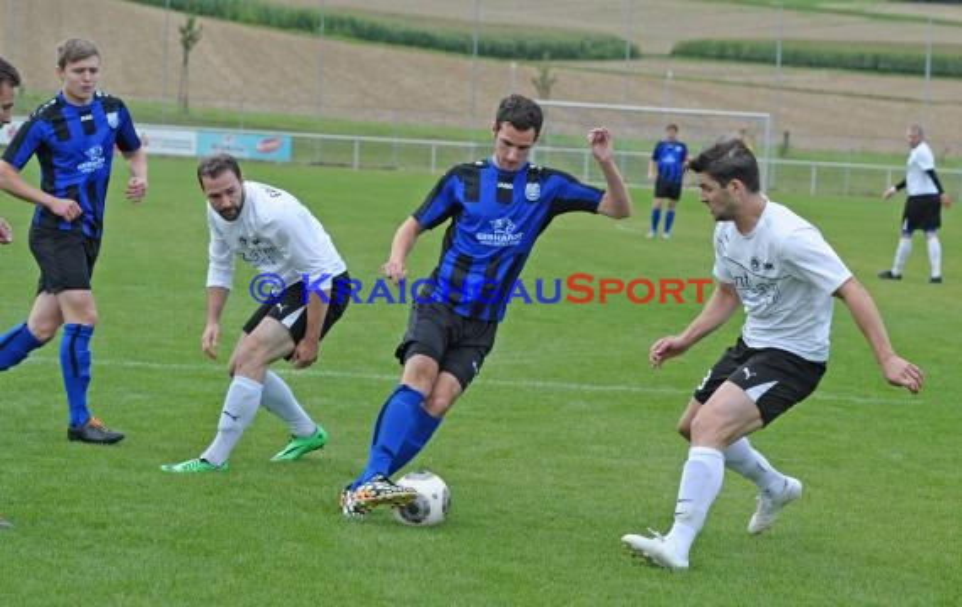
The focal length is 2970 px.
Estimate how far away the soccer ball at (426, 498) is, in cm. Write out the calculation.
Endpoints: (423, 470), (423, 526)
True span ≈ 25.6 cm
Span in pixels = 526 - 470 = 56 px
Depth = focal length × true span / span in pixels = 2970 × 25.6 / 56 = 1357.7 cm
